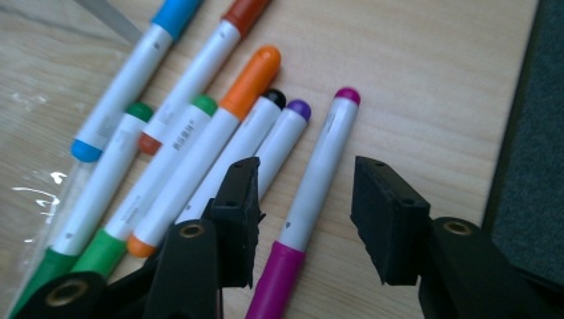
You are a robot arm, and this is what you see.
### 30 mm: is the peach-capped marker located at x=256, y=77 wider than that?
no

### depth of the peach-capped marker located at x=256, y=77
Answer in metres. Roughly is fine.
0.16 m

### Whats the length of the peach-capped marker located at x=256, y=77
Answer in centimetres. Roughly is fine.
14 cm

